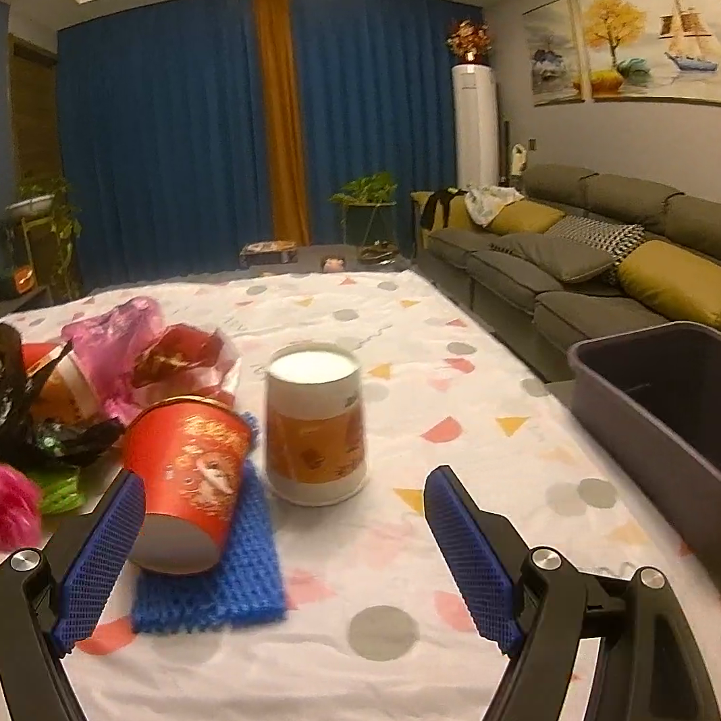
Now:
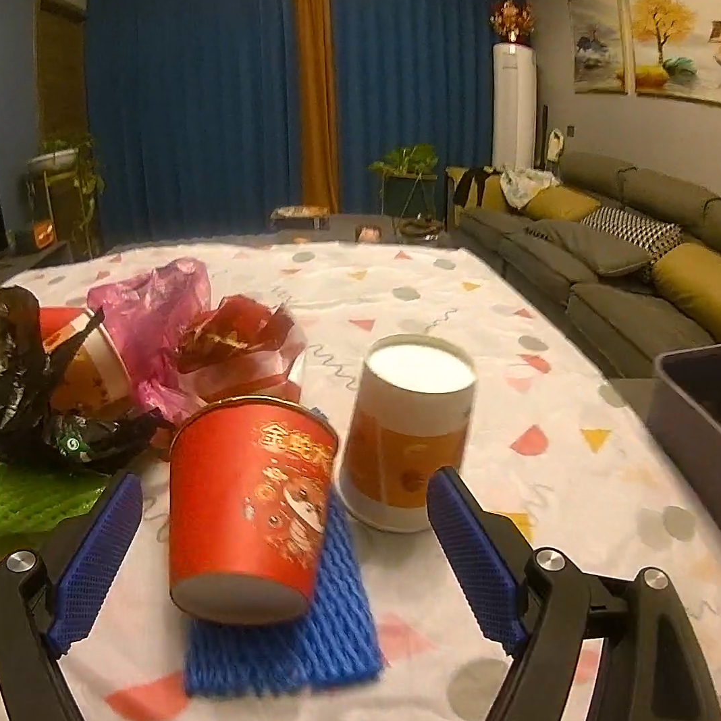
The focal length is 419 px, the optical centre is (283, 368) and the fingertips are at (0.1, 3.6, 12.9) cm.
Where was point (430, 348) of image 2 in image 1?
[326, 352]
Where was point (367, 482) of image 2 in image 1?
[280, 464]
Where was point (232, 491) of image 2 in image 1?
[159, 463]
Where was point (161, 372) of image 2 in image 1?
[123, 391]
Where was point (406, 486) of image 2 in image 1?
[309, 464]
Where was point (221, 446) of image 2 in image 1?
[154, 435]
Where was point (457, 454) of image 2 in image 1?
[352, 438]
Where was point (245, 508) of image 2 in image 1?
[166, 474]
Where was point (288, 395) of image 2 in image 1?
[219, 399]
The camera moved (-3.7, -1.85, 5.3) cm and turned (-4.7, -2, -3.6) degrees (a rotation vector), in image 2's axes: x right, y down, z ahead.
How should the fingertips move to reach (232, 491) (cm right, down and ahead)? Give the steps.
Same point in image 1: (159, 463)
Lens distortion: small
Corrected for the turn = (159, 463) rotated by (4.7, 2, 3.6) degrees = (172, 419)
Disparity in y = 419 - 491 = -72 px
Pixels from centre = 419 - 368 = 51 px
Depth = (focal length * move down - pixels from centre * move ahead) / disparity = (419 * (-1.85) - 51 * 5.3) / (-72) = (-775.15 - 270.3) / (-72) = -1045.45 / (-72) = 14.5 cm
Right of the camera ~ -1.8 cm
Down from the camera ~ 4.4 cm
From the fingertips = (right, down, depth) - fingertips = (-1.8, 4.4, 14.5) - (0.1, 3.6, 12.9) = (-1.9, 0.8, 1.6) cm
Is that point where the fingertips would close? maybe
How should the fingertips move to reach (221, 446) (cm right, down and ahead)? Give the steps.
Same point in image 1: (154, 435)
Lens distortion: small
Corrected for the turn = (154, 435) rotated by (4.7, 2, 3.6) degrees = (168, 392)
Disparity in y = 392 - 446 = -54 px
Pixels from centre = 392 - 368 = 24 px
Depth = (focal length * move down - pixels from centre * move ahead) / disparity = (419 * (-1.85) - 24 * 5.3) / (-54) = (-775.15 - 127.2) / (-54) = -902.35 / (-54) = 16.7 cm
Right of the camera = (x - centre x) * depth / focal length = (221 - 283) * 16.7 / 419 = -2.5 cm
Down from the camera = (y - centre y) * depth / focal length = (446 - 368) * 16.7 / 419 = 3.1 cm
From the fingertips = (right, down, depth) - fingertips = (-2.5, 3.1, 16.7) - (0.1, 3.6, 12.9) = (-2.6, -0.5, 3.8) cm
Is that point where the fingertips would close? no
